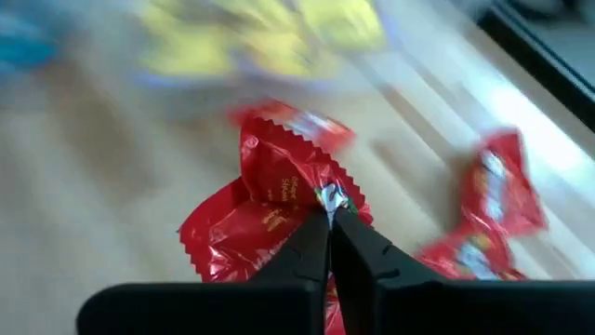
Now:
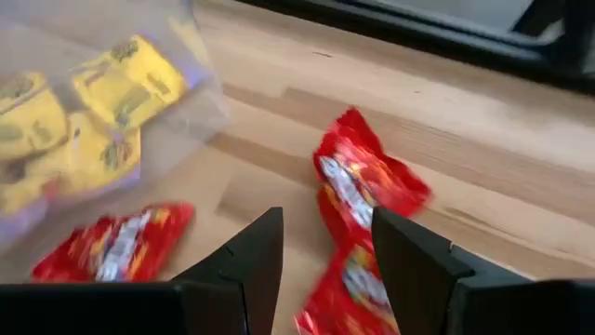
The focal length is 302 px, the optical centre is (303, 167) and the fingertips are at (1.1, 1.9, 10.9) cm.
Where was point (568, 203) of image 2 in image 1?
out of view
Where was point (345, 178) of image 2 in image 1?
[496, 175]
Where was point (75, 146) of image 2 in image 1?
[281, 33]
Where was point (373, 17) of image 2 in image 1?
[555, 66]
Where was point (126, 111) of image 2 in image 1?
[331, 31]
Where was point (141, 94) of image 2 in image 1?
[345, 23]
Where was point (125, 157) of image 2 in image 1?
[317, 64]
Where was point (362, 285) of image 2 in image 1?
[470, 262]
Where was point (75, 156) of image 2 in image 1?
[274, 39]
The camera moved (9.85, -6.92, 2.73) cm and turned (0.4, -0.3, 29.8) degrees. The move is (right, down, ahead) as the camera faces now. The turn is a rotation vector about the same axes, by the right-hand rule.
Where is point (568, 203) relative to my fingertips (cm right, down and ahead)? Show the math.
Same point in image 1: out of view, so can't triangulate
Depth by eye: about 19.7 cm
Right of the camera: about 17.5 cm
Down from the camera: about 2.4 cm
Offset = (right, down, depth) - fingertips = (17.5, 2.4, 19.7) - (1.1, 1.9, 10.9) = (16.4, 0.5, 8.8) cm
Between the fingers? no
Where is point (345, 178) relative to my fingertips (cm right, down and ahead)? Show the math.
Same point in image 1: (496, 175)
Lens distortion: small
Corrected for the turn = (496, 175) rotated by (-0.4, 0.3, -29.8) degrees = (477, 79)
Disparity in x = 477 - 345 = 132 px
Pixels from centre = 477 - 303 = 174 px
Depth = (focal length * move right - pixels from centre * move ahead) / disparity = (302 * 9.85 - 174 * 2.73) / 132 = (2974.7 - 475.02) / 132 = 2499.68 / 132 = 18.9 cm
Right of the camera = (x - centre x) * depth / focal length = (345 - 303) * 18.9 / 302 = 2.6 cm
Down from the camera = (y - centre y) * depth / focal length = (178 - 167) * 18.9 / 302 = 0.7 cm
Offset = (right, down, depth) - fingertips = (2.6, 0.7, 18.9) - (1.1, 1.9, 10.9) = (1.5, -1.2, 8.0) cm
Between the fingers? no
